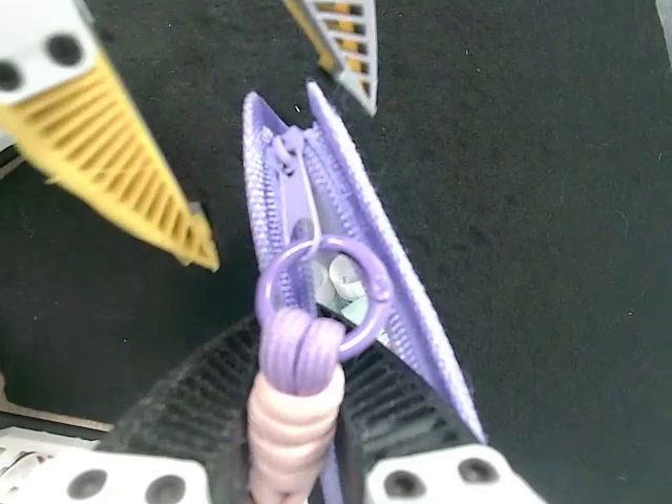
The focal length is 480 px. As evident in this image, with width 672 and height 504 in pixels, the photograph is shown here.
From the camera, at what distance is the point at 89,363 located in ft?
0.812

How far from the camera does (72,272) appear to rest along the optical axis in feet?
0.815

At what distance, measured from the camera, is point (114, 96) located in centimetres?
9.4

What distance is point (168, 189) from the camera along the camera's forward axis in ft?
0.376

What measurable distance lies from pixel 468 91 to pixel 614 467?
0.304 m

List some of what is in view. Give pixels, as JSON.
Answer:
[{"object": "coiled cord", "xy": [299, 399]}, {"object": "purple ring", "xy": [320, 295]}, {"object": "zip slider", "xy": [289, 142]}]

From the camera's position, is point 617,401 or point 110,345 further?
point 617,401

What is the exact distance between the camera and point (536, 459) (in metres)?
0.339

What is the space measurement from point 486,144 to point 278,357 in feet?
0.989

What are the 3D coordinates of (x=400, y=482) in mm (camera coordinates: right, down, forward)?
(11, 37, 74)

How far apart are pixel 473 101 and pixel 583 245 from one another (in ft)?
0.462

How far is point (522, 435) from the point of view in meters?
0.336

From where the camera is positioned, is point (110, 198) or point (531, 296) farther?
point (531, 296)

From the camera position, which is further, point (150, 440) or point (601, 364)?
point (601, 364)

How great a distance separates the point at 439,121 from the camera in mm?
335

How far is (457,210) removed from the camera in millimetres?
334

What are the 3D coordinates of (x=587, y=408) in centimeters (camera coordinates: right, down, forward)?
(19.3, 12.2, 35.8)

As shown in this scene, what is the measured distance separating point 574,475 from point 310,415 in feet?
1.136
